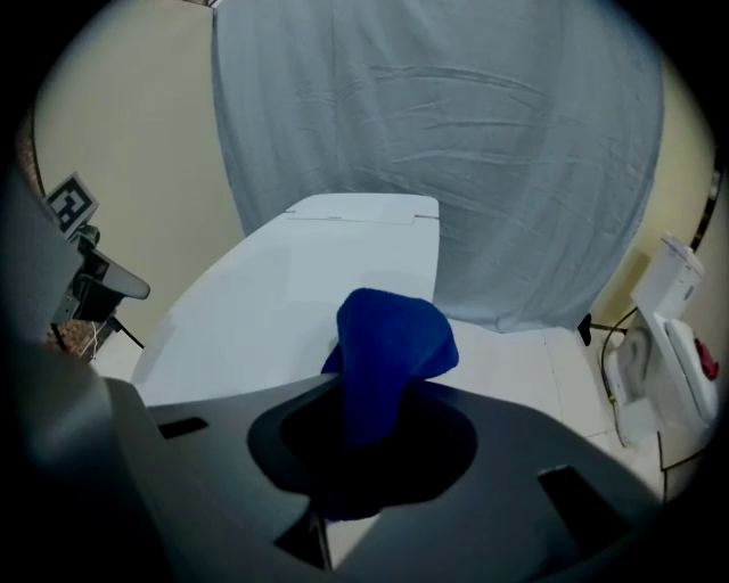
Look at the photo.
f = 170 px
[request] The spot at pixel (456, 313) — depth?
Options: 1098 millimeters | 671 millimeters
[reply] 671 millimeters
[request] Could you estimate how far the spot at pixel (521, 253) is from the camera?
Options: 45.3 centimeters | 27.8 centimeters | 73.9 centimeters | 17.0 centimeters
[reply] 45.3 centimeters
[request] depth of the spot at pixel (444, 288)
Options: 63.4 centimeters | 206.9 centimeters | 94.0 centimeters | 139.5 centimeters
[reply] 63.4 centimeters
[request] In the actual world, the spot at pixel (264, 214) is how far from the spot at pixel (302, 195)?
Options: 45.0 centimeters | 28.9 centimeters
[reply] 28.9 centimeters
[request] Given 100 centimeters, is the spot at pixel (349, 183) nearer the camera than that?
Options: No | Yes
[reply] Yes
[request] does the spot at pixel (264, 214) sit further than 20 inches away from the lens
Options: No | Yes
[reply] Yes
